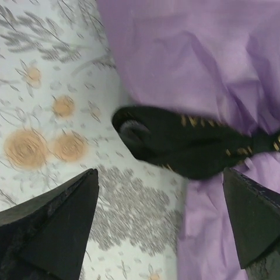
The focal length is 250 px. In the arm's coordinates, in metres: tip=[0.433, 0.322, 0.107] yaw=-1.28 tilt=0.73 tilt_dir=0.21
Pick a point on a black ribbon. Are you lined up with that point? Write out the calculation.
Black ribbon: pixel (215, 138)
Where the gripper would land if lowered vertically: (156, 154)
Gap right in the image ≈ 0.042 m
Gap up in the image ≈ 0.017 m
Image right, in the arm's axes = (cos(yaw), sin(yaw)) = (cos(-1.28), sin(-1.28)) = (0.287, -0.958)
Image up, in the arm's axes = (-sin(yaw), cos(yaw)) = (0.958, 0.287)
Move = gap right * image right + gap up * image up = 0.042 * (0.287, -0.958) + 0.017 * (0.958, 0.287) = (0.028, -0.035) m
Goal = tip + move = (0.433, 0.322) + (0.028, -0.035) = (0.461, 0.287) m
Distance to move = sqrt(0.028^2 + (-0.035)^2) = 0.045 m
Lined up (within 0.02 m)? 0.045 >= 0.02, so no
